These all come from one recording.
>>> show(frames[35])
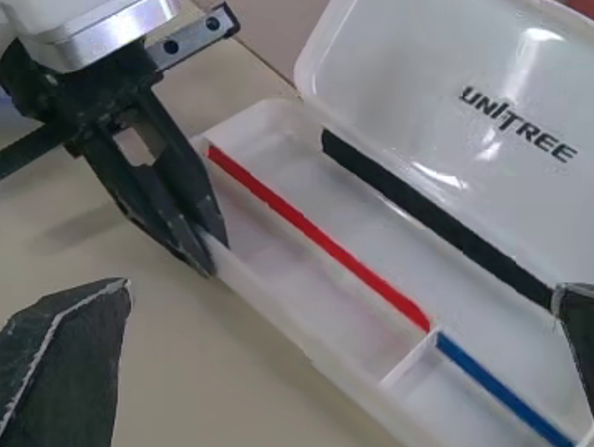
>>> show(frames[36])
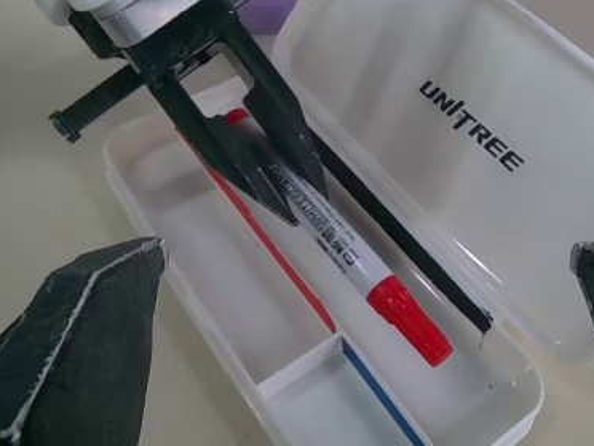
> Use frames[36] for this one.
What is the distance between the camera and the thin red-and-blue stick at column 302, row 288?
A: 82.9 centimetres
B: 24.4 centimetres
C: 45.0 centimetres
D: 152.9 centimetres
B
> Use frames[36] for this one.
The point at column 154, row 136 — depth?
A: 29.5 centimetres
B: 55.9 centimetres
A
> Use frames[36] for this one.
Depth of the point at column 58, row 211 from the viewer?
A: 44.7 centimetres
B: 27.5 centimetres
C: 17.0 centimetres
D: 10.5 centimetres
B
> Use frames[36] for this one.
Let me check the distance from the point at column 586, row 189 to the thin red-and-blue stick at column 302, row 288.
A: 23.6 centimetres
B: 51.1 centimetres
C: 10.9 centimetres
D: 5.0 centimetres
C
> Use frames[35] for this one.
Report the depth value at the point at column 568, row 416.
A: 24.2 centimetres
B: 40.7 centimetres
A
